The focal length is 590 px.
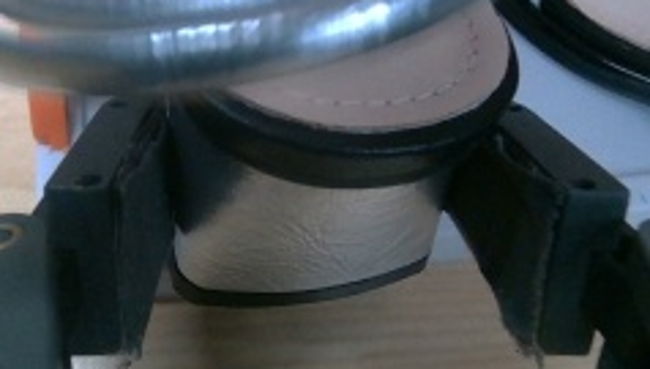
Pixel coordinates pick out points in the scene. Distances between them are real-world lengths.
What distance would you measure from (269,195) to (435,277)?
0.209 ft

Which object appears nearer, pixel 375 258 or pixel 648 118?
pixel 375 258

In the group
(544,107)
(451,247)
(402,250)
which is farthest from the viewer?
(544,107)

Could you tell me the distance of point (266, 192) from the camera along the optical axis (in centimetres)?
8.1

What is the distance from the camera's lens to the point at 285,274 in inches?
3.67

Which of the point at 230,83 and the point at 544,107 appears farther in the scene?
the point at 544,107

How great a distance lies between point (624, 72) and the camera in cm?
16.4

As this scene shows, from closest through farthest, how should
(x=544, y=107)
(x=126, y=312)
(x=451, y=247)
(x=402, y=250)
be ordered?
(x=126, y=312) < (x=402, y=250) < (x=451, y=247) < (x=544, y=107)

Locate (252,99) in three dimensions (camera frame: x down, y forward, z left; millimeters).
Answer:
(-11, 78, 10)

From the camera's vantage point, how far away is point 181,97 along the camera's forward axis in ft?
0.27

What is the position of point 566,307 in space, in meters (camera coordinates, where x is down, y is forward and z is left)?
(0.016, 0.082, -0.031)

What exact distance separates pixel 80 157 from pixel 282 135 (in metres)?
0.03

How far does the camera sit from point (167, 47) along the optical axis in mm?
76

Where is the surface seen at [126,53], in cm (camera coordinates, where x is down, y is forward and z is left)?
(-1.7, 7.5, 2.6)

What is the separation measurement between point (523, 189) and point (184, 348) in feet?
0.23

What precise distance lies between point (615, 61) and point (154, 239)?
5.29 inches

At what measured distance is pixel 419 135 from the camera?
0.08 m

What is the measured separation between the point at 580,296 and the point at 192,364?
69 mm

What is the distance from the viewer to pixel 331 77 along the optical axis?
0.273 ft

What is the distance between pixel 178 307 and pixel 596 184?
0.258ft

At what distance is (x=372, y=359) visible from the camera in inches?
4.77

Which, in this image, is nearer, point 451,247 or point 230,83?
point 230,83

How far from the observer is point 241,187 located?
0.270ft
